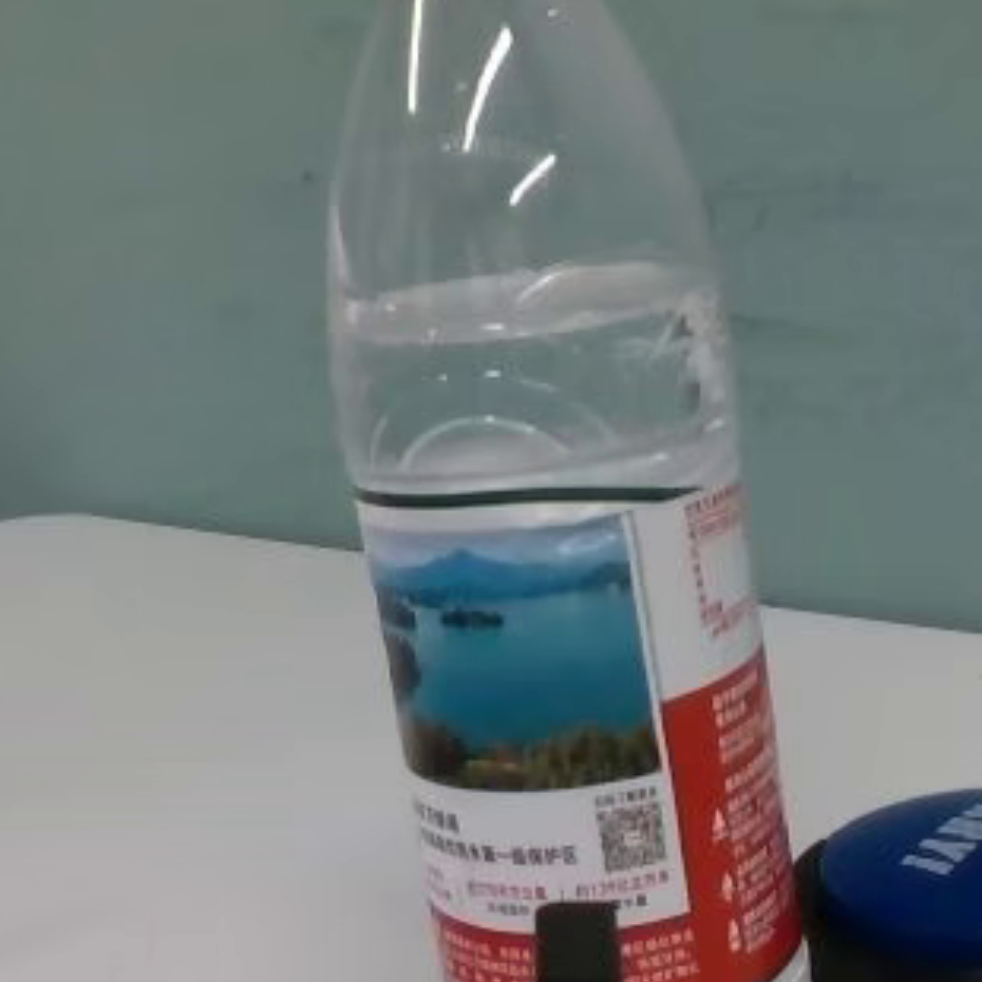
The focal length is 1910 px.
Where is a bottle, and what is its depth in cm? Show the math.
Location: (530, 343)
Opposite edges: (366, 542), (737, 496)
Apparent span = √((737 − 366)² + (542 − 496)²) = 374 px
True span ≈ 5.8 cm
Distance from the camera = focal length × true span / apparent span = 1910 × 5.8 / 374 = 29.6 cm
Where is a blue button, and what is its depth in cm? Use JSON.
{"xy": [974, 875], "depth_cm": 34.5}
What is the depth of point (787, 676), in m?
0.594
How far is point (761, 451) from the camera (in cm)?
65.4
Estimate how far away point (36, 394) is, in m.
1.033
